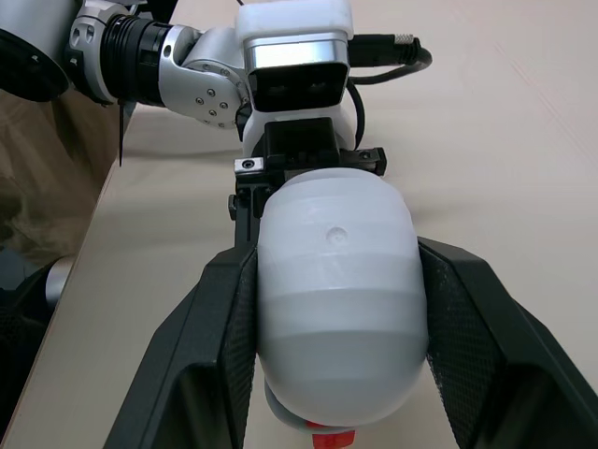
> Can I get the width of the white lid?
Options: 3.8 cm | 2.6 cm
3.8 cm
> Along its longest axis, how long is the white lid?
Options: 6.3 cm | 13.4 cm
6.3 cm
> How far away from the viewer does the white lid sit?
Options: 3.7 cm | 7.7 cm
7.7 cm
